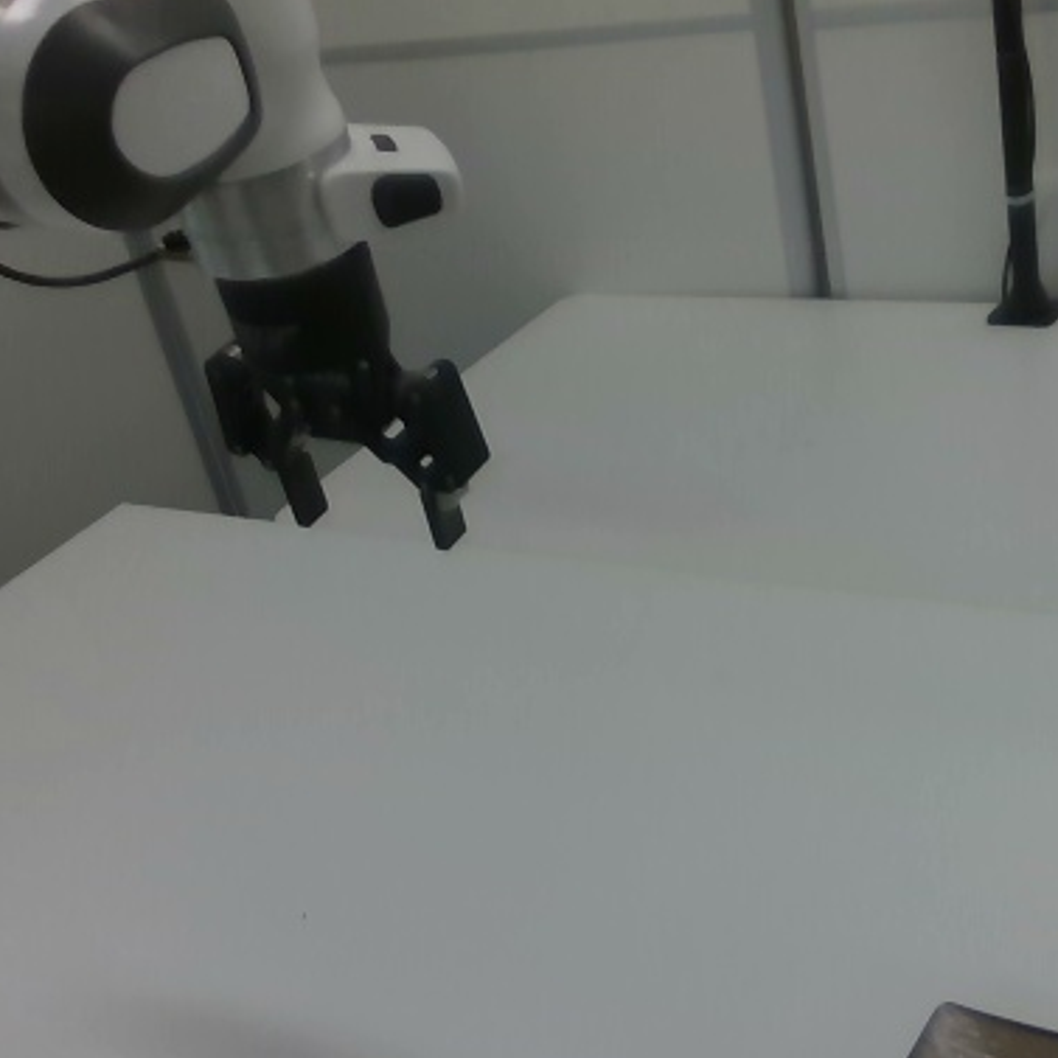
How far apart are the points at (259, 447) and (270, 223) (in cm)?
17.3
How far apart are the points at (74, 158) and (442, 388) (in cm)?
22.1
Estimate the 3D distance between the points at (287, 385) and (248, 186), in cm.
13.1
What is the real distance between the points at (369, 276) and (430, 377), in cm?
5.6
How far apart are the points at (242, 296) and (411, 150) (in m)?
0.10
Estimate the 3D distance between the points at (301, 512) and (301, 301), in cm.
15.9
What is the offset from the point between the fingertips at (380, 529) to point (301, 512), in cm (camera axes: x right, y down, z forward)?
-4.4, -1.0, 0.6
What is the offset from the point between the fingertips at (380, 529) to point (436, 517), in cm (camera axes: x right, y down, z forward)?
3.6, -0.3, -4.1
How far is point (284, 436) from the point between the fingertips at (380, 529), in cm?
7.4
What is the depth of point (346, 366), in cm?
83.8
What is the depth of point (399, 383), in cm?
84.0
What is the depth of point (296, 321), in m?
0.81
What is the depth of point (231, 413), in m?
0.90
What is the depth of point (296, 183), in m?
0.76
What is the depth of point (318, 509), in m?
0.94
